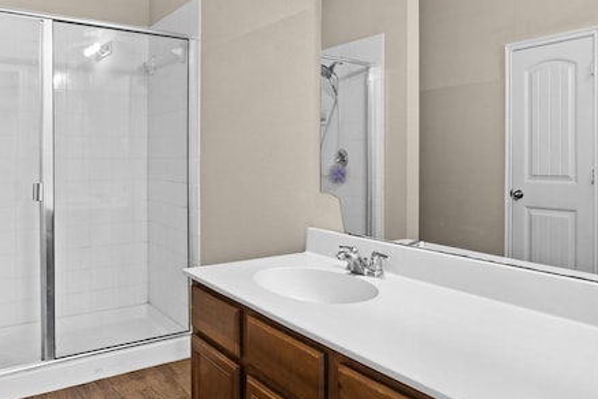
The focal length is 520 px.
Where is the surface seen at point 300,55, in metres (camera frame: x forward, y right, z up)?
(2.24, 0.01, 0.63)

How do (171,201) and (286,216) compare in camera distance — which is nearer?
(286,216)

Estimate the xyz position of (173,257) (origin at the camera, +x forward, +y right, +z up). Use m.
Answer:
(3.32, -0.81, -0.37)

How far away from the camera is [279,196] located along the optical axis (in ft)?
7.82

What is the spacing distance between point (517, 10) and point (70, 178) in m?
2.81

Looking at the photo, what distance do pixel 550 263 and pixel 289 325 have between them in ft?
2.31

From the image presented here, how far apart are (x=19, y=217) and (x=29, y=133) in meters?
0.60

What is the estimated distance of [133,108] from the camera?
351 centimetres

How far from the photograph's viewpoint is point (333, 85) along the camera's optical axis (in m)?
2.10

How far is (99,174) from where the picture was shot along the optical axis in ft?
11.2

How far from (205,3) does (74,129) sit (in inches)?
46.8

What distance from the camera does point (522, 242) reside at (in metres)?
1.43

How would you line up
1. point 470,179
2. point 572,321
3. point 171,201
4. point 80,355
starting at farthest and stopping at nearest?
point 171,201
point 80,355
point 470,179
point 572,321

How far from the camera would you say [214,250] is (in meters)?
2.90

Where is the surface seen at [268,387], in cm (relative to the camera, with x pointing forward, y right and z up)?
(141, -8, -51)

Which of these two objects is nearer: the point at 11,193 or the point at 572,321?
the point at 572,321

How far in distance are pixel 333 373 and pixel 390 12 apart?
1262mm

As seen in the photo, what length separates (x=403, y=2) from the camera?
1763 millimetres

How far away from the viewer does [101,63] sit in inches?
129

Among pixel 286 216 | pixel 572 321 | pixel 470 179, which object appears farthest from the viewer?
pixel 286 216

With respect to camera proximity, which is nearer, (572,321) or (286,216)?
(572,321)

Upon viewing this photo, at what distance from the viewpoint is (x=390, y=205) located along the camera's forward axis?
73.3 inches

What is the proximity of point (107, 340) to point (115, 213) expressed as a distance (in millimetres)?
881
